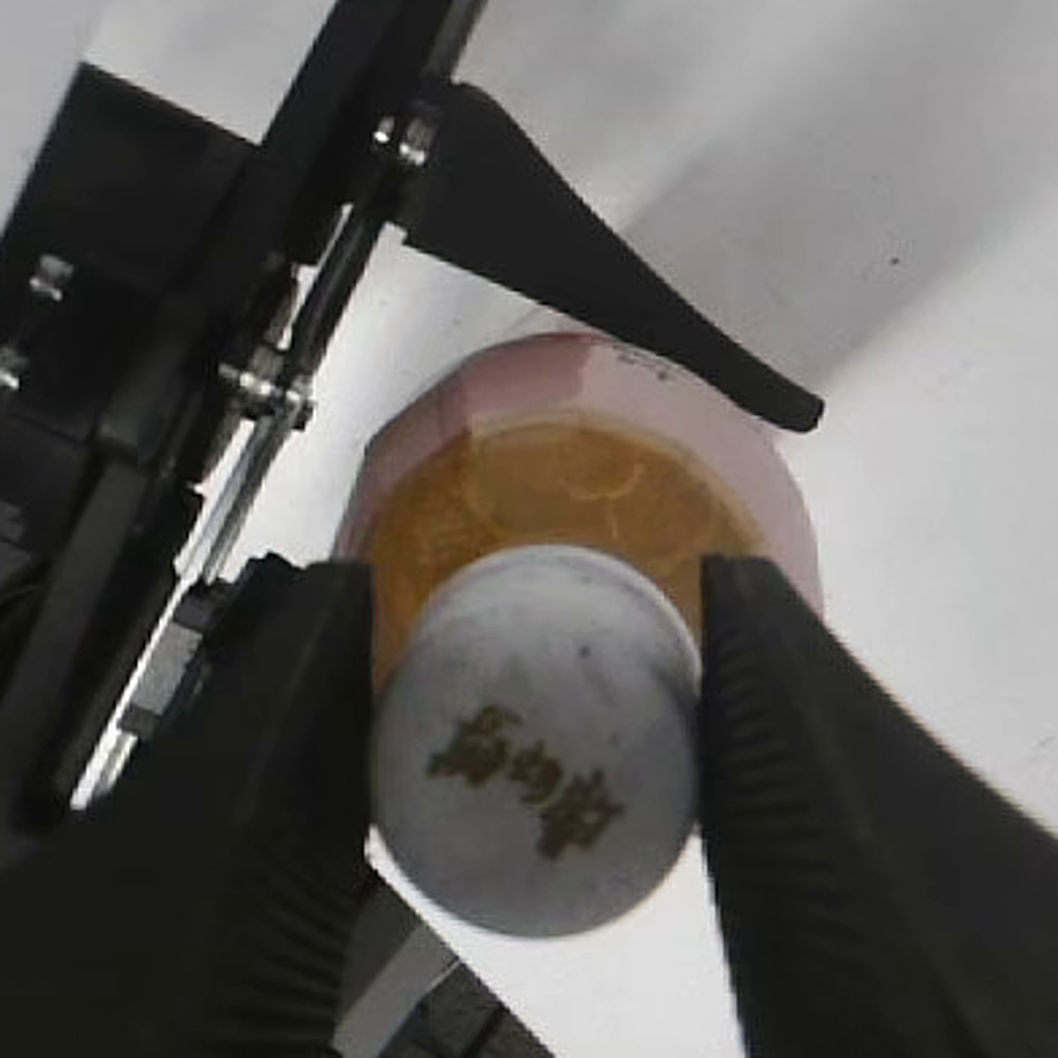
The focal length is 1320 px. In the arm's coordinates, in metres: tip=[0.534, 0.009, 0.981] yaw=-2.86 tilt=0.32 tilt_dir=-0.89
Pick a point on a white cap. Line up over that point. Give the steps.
White cap: pixel (538, 705)
Spot straight below the gripper: (541, 664)
Error right in the image ≈ 0.001 m
Error up in the image ≈ 0.002 m
Image right, in the arm's axes = (cos(yaw), sin(yaw)) = (cos(-2.86), sin(-2.86)) = (-0.961, -0.278)
Image up, in the arm's axes = (-sin(yaw), cos(yaw)) = (0.278, -0.961)
Move = error right * image right + error up * image up = 0.001 * (-0.961, -0.278) + 0.002 * (0.278, -0.961) = (0.000, -0.002) m
New position = tip + move = (0.534, 0.009) + (0.000, -0.002) = (0.534, 0.007) m
Length of the move = sqrt(0.000^2 + (-0.002)^2) = 0.002 m
Lined up before moving (within 0.02 m)? 0.002 < 0.02, so yes
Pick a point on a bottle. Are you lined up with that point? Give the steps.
Bottle: pixel (538, 508)
Spot straight below the gripper: (541, 664)
Error right in the image ≈ -0.004 m
Error up in the image ≈ 0.009 m
Image right, in the arm's axes = (cos(yaw), sin(yaw)) = (cos(-2.86), sin(-2.86)) = (-0.961, -0.278)
Image up, in the arm's axes = (-sin(yaw), cos(yaw)) = (0.278, -0.961)
Move = error right * image right + error up * image up = -0.004 * (-0.961, -0.278) + 0.009 * (0.278, -0.961) = (0.006, -0.008) m
New position = tip + move = (0.534, 0.009) + (0.006, -0.008) = (0.540, 0.001) m
Length of the move = sqrt(0.006^2 + (-0.008)^2) = 0.010 m
Lined up (within 0.02 m)? 0.010 < 0.02, so yes
